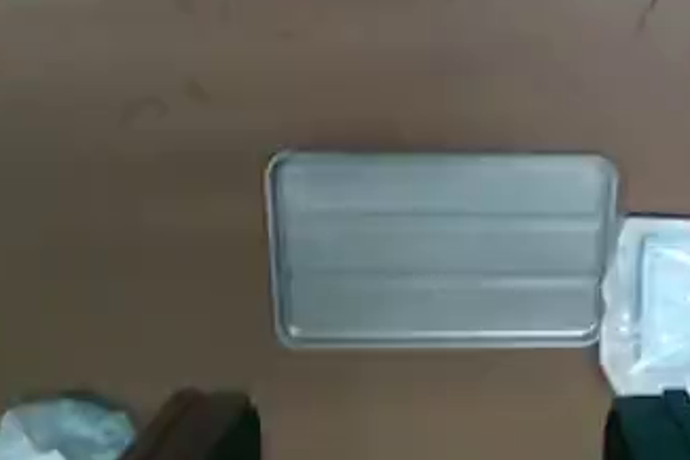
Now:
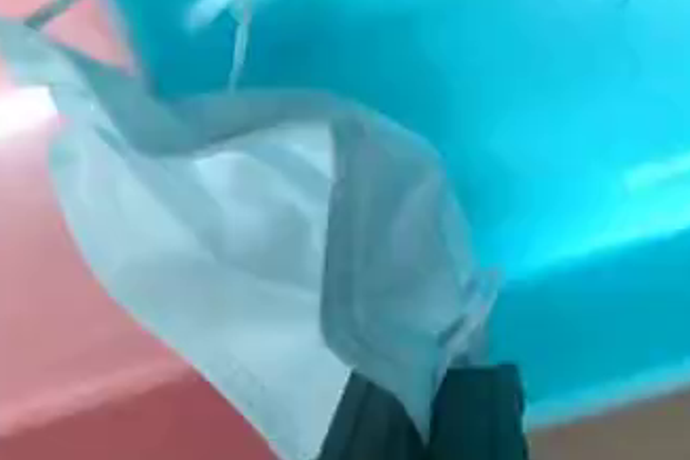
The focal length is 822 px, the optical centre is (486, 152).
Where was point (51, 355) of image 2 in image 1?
out of view
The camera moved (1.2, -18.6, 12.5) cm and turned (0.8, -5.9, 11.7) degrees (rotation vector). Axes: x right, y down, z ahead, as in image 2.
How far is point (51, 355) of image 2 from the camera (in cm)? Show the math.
Match in image 1: out of view, so can't triangulate
Depth ~ 40.6 cm
